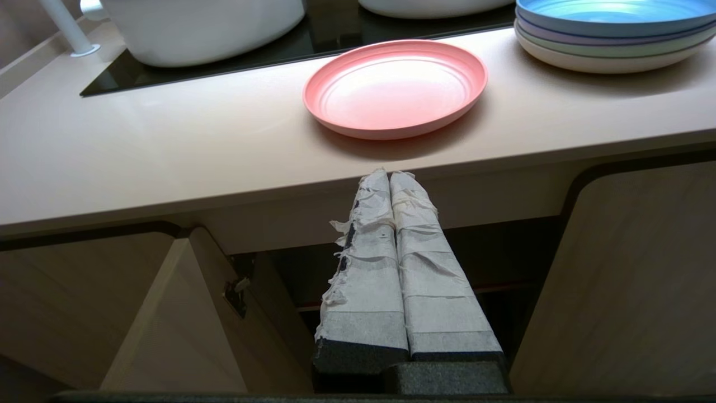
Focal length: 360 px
Checking point 39,125 against point 647,146, the farther from the camera turns out to be point 39,125.
The nearer to the camera, of point 394,47 and point 235,204, is point 235,204.
A string stretched from point 235,204 to point 325,136 would measure 11.3 cm.
